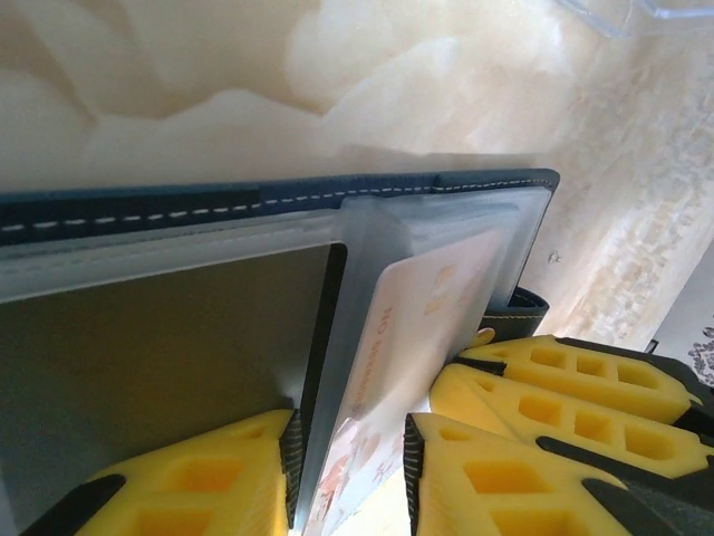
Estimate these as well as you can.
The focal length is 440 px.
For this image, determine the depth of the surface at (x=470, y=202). 10.1 cm
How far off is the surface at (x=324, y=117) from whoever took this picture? 7.3 cm
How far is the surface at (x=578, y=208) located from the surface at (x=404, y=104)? 11.6 cm
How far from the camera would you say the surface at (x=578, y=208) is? 16.9 cm
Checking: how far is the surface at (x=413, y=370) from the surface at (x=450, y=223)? 4.1 cm
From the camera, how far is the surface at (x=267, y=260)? 7.5 cm
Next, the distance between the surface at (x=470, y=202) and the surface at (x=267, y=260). 5.1 cm
